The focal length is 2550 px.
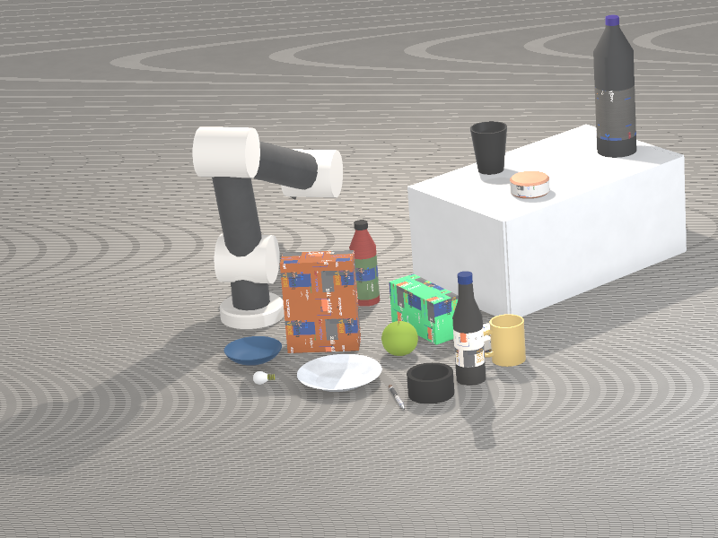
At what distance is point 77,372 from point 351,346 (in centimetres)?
57.5

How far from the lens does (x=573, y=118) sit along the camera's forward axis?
6580mm

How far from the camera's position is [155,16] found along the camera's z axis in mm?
7721

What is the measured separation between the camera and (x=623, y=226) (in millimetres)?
5547

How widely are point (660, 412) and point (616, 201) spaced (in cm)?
70.5

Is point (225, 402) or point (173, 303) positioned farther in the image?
point (173, 303)

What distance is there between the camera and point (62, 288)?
576.0 cm

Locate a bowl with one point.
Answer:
(253,350)

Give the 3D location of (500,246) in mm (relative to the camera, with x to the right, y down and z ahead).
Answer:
(297, -48, 5352)

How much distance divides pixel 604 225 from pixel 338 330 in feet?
2.124

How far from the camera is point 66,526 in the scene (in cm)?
468.5

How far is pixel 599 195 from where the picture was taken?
5.477 meters

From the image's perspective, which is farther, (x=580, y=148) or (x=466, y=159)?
(x=466, y=159)

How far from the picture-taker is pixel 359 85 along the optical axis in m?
6.960

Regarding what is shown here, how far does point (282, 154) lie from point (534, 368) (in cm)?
73.2

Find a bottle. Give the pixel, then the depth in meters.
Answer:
(615, 92), 5.573 meters

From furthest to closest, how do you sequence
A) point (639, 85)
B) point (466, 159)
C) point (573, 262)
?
point (639, 85), point (466, 159), point (573, 262)

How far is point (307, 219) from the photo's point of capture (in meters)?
6.050

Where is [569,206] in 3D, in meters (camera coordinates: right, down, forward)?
(0.449, -0.133, 5.427)
